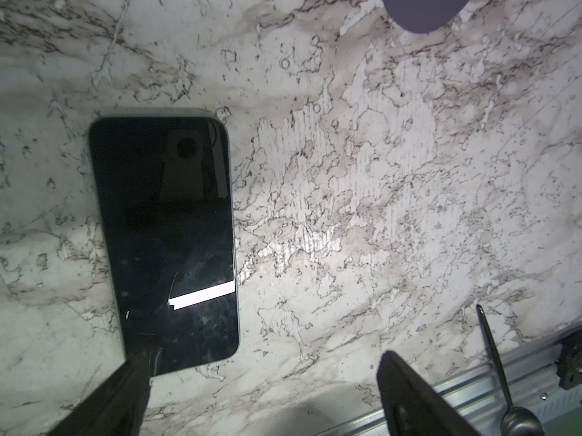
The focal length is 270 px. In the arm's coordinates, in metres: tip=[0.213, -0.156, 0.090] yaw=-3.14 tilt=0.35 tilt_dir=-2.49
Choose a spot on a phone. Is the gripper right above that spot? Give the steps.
Phone: pixel (160, 159)
Going straight down, the gripper lands at: (225, 271)
Gap right in the image ≈ -0.033 m
Gap up in the image ≈ 0.064 m
Image right, in the arm's axes = (cos(yaw), sin(yaw)) = (cos(-3.14), sin(-3.14)) = (-1.000, -0.002)
Image up, in the arm's axes = (-sin(yaw), cos(yaw)) = (0.002, -1.000)
Move = gap right * image right + gap up * image up = -0.033 * (-1.000, -0.002) + 0.064 * (0.002, -1.000) = (0.033, -0.064) m
Target = tip + move = (0.213, -0.156) + (0.033, -0.064) = (0.246, -0.220) m
Distance to move = sqrt(0.033^2 + (-0.064)^2) = 0.072 m
Lined up (within 0.02 m)? 0.072 >= 0.02, so no
